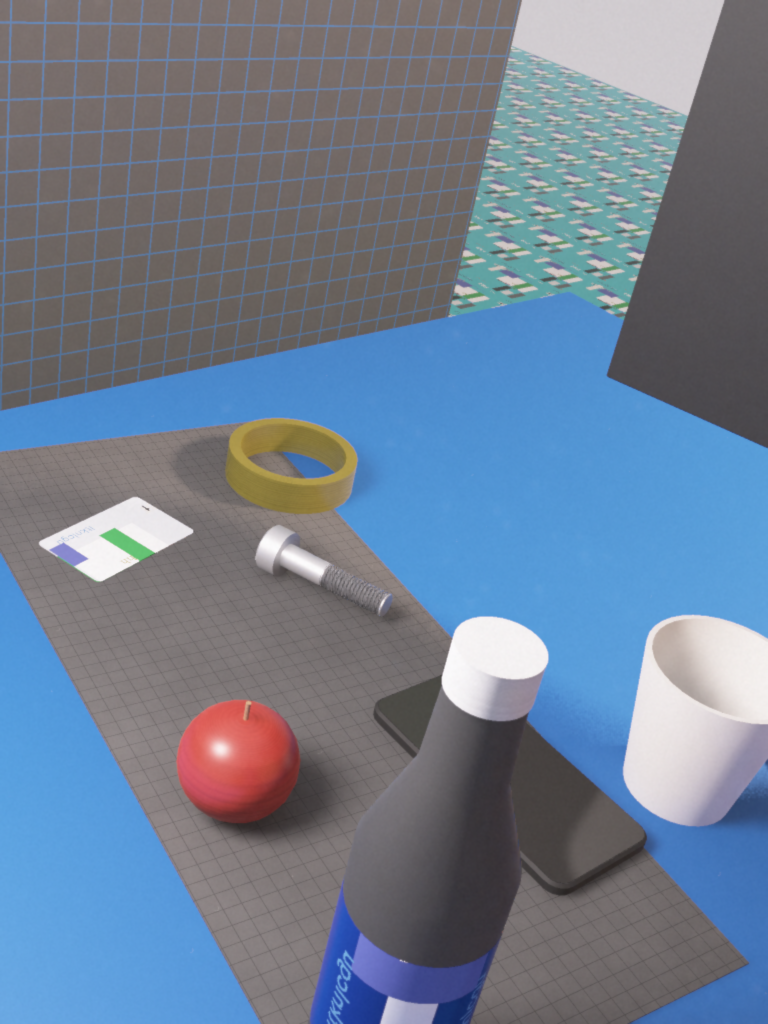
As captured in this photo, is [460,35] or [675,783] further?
[460,35]

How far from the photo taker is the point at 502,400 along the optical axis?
1070 millimetres

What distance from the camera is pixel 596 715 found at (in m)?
0.733

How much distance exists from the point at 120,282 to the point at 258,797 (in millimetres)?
666

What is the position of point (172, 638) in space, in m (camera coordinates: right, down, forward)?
(-0.123, 0.073, 0.718)

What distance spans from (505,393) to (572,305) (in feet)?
0.837

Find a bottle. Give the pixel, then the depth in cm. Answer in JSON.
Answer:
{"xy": [438, 849], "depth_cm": 40.2}

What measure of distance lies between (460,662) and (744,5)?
45.8 centimetres

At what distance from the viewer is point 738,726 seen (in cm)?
61.5

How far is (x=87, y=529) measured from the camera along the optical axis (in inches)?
31.17

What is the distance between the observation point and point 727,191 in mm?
701

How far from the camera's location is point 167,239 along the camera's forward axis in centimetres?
113.5

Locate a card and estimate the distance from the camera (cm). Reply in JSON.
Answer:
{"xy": [116, 539], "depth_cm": 78.8}

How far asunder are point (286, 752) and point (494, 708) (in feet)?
0.772

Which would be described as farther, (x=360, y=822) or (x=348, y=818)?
(x=348, y=818)

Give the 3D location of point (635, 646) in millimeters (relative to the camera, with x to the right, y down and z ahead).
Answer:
(163, 87, 800)

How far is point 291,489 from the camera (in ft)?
2.767

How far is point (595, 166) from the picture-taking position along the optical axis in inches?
174.02

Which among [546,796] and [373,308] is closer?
[546,796]
